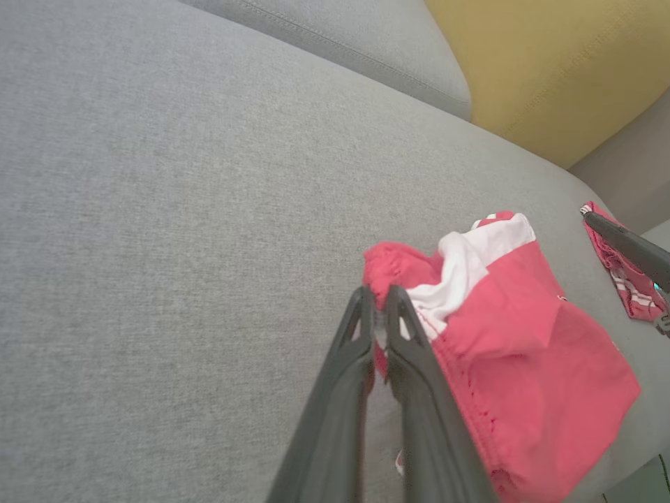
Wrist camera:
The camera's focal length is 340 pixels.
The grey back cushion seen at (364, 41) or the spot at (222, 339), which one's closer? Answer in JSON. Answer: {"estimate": "spot at (222, 339)"}
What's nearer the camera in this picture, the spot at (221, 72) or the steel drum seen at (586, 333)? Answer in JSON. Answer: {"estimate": null}
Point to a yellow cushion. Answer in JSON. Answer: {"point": [561, 63]}
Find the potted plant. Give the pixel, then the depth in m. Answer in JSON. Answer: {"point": null, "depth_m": null}
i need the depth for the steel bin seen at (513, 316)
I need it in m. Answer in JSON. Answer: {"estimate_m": null}
